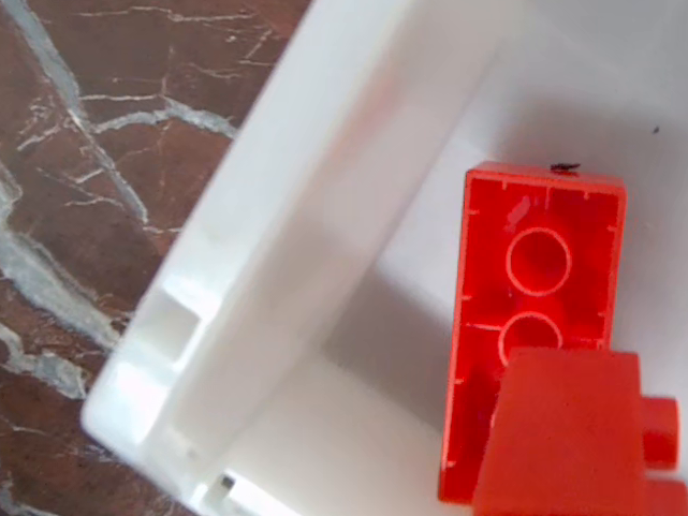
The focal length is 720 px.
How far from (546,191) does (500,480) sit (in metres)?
0.066

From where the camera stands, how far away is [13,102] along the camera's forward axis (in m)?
0.201

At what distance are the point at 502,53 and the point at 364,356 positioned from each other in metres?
0.073

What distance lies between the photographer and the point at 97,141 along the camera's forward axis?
0.196 meters

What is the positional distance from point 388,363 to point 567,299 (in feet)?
0.171

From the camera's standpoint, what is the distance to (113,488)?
21.4 centimetres

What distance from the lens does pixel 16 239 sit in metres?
0.208

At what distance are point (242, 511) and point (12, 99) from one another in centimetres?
11.1

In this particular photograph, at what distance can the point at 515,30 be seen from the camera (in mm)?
154

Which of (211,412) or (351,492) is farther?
(351,492)

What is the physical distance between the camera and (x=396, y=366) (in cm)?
17.9

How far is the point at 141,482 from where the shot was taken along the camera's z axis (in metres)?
0.211

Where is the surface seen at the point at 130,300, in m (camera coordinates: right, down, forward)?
(-0.047, 0.008, 0.202)

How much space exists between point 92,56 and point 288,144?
4.44 inches

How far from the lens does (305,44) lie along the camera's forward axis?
0.305ft

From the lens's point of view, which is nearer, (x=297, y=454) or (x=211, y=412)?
(x=211, y=412)

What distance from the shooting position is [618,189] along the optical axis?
0.431 ft

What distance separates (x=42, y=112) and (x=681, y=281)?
15.5cm

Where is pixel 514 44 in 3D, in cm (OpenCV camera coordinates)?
(3.7, -4.4, 15.5)

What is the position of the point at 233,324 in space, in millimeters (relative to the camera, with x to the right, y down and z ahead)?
(-13, 7, 106)
